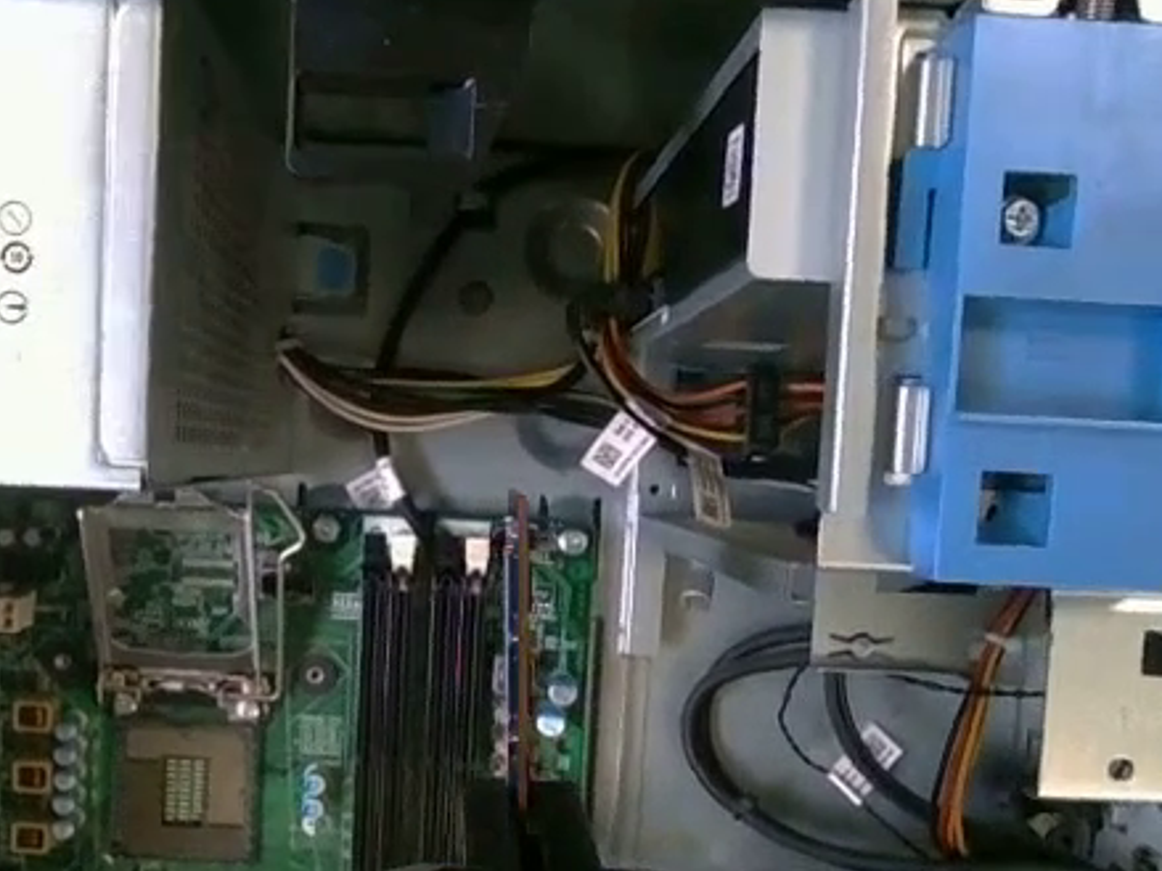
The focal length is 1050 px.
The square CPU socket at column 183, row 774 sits 31cm from the camera.
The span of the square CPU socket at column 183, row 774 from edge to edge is 4cm.
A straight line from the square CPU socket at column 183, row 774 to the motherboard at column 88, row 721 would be 3cm long.
